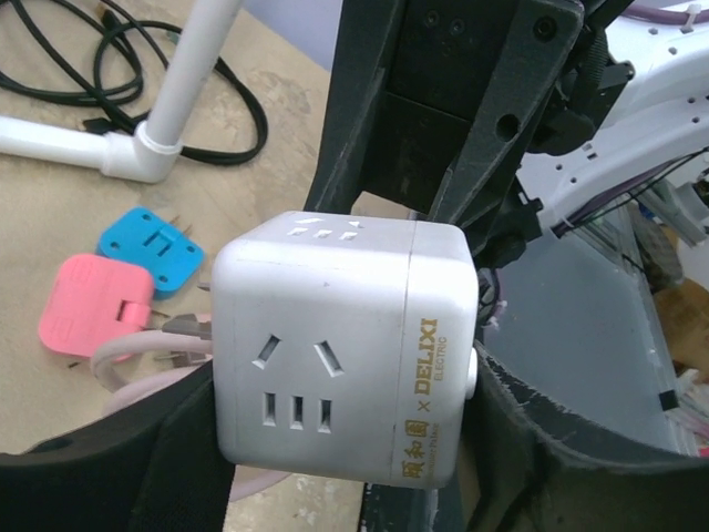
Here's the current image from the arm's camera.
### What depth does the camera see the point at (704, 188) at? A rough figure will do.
1.24 metres

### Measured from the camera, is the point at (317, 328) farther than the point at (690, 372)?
no

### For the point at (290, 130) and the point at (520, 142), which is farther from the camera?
the point at (290, 130)

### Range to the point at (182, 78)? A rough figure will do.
0.33 metres

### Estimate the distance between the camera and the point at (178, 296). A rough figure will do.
0.37 metres

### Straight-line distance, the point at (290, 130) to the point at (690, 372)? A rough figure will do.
2.39 metres

